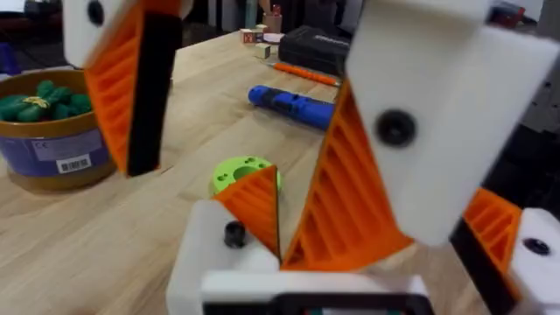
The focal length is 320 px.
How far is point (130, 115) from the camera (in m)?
0.165
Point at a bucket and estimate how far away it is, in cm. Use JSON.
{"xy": [52, 150], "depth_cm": 33.1}
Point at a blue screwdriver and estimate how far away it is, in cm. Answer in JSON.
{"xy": [293, 104], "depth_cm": 56.1}
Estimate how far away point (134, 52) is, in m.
0.157
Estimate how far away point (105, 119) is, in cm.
16.9
